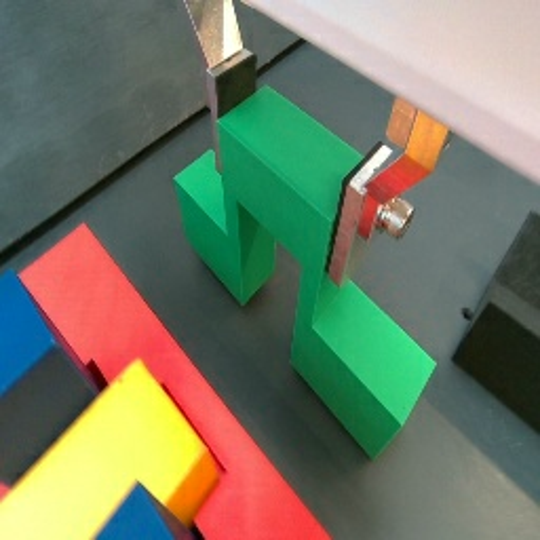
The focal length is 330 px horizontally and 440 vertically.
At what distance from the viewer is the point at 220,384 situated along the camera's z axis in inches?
7.86

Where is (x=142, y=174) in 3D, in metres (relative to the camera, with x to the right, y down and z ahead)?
(-0.109, -0.066, 0.295)

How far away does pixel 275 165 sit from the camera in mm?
132

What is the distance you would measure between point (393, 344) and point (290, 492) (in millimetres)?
76

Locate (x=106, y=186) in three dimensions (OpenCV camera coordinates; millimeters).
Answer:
(-138, -57, 289)

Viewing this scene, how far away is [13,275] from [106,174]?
7.86 inches

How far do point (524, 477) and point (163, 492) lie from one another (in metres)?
0.184

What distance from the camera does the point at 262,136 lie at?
141mm

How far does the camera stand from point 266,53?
36.7 centimetres

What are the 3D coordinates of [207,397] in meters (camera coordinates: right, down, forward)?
(-0.024, 0.040, 0.140)

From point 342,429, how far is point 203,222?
126 mm

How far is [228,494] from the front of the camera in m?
0.122

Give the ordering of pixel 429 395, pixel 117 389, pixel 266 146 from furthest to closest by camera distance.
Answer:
pixel 429 395, pixel 266 146, pixel 117 389

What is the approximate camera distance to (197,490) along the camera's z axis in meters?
0.112

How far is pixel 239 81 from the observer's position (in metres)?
0.146

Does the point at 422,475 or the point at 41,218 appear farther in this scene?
the point at 41,218

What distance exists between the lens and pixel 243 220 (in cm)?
18.1

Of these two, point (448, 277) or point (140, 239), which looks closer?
point (448, 277)

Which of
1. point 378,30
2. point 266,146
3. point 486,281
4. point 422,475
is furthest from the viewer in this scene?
point 486,281

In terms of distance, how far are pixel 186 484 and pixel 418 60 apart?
0.346 ft

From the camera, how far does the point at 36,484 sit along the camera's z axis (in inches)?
3.89

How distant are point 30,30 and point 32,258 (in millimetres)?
131

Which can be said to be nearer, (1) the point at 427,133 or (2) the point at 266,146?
(1) the point at 427,133
